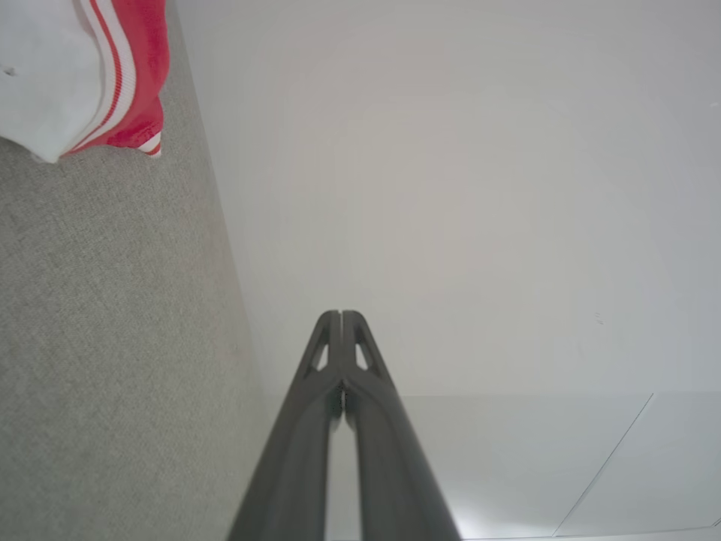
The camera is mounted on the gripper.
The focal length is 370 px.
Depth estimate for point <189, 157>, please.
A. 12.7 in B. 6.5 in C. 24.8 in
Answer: A
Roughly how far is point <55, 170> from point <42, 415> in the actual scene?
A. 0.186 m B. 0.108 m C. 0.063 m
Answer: B
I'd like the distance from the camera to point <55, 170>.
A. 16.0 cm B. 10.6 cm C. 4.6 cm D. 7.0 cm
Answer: A
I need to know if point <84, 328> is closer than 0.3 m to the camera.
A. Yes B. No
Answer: A
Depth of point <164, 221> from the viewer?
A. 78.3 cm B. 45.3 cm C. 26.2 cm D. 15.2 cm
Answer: C
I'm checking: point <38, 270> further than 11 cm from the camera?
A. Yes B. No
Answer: A
